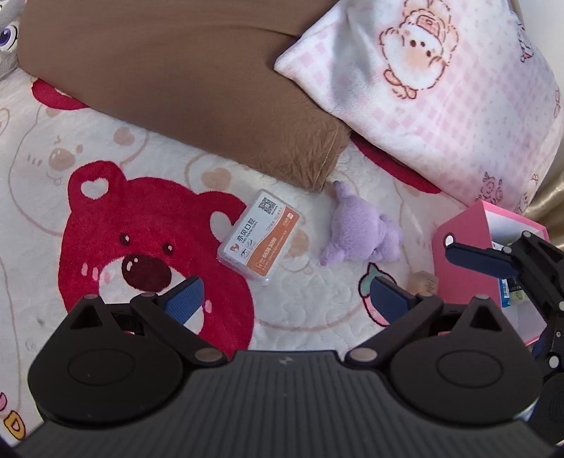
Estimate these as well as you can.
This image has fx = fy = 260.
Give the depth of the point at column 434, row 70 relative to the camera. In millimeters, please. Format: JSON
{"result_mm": 234}
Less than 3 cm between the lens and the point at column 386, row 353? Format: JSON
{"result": false}
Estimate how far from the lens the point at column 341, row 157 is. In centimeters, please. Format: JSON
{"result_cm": 36.3}
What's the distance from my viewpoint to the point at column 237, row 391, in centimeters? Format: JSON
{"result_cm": 4.8}
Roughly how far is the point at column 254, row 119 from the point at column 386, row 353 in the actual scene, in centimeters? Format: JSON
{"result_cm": 26.3}
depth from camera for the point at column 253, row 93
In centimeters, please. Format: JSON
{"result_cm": 26.0}
